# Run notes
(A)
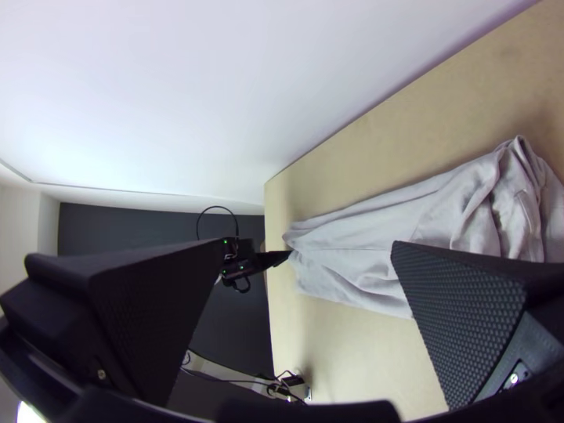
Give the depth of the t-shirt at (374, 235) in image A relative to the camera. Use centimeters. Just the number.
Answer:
43.1
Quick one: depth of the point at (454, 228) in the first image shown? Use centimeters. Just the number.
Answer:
26.0
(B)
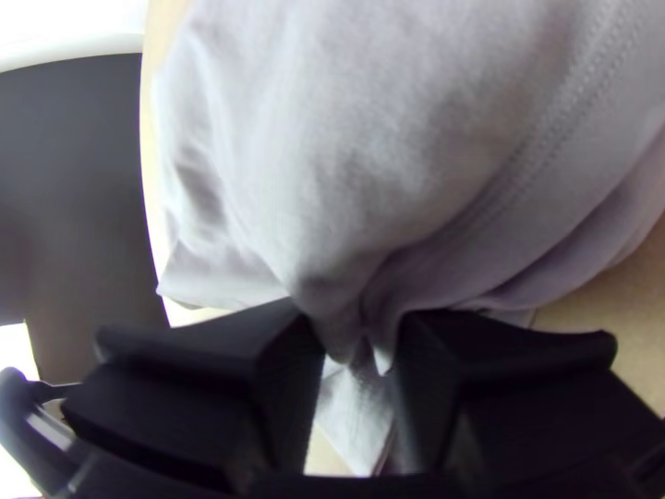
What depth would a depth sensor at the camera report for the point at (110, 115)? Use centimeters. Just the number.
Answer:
111.6
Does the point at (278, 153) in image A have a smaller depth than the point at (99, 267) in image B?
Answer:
yes
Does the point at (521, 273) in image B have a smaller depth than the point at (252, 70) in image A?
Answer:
yes
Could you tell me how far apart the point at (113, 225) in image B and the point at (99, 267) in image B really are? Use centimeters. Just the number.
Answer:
23.1
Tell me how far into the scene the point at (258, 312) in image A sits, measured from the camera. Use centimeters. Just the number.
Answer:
187.0
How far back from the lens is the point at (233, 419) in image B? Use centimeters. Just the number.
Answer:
3.7
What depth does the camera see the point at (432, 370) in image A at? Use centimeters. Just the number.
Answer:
30.0
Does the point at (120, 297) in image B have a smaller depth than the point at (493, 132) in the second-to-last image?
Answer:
no
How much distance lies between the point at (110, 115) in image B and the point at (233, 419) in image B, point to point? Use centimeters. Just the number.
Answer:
161.5
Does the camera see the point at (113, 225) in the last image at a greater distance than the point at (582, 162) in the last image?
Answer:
yes
